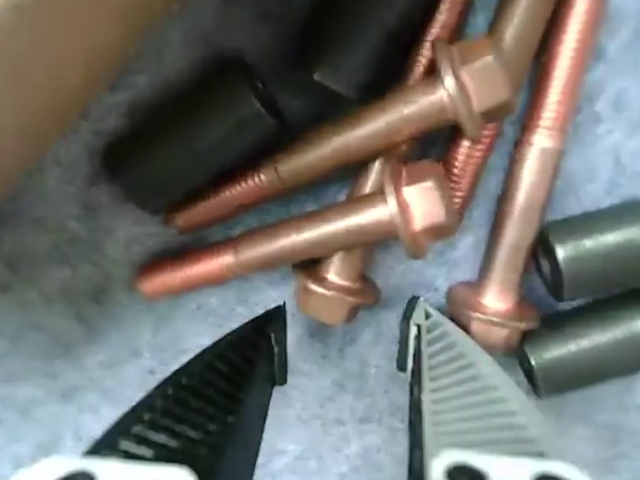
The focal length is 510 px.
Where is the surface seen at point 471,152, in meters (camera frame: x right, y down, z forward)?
(0.030, -0.017, 0.101)

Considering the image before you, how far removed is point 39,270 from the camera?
118 millimetres

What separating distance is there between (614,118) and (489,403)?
6.2cm

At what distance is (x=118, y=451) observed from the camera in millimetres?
78

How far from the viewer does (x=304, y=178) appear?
0.101 metres

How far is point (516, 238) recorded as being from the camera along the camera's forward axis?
0.106 meters

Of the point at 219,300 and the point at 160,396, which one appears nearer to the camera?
the point at 160,396

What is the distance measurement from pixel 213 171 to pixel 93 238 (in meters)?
0.037

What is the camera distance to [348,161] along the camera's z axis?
9.9 centimetres

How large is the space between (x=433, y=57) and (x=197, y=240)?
6.3 cm

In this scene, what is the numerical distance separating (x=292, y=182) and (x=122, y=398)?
78 mm

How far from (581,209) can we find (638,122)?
0.066 feet

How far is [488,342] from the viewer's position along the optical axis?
0.364ft

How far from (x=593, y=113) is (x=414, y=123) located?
3.9 centimetres

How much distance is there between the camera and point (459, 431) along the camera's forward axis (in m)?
0.085

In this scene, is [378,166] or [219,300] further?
[219,300]

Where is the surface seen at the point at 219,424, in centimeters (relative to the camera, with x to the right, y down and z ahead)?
(-1.7, 3.2, 8.7)

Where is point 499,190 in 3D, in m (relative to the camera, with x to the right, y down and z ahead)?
(0.039, -0.011, 0.110)

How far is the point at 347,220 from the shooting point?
0.100 m

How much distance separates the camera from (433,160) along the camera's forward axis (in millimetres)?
108

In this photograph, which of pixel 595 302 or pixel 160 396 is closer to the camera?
pixel 160 396
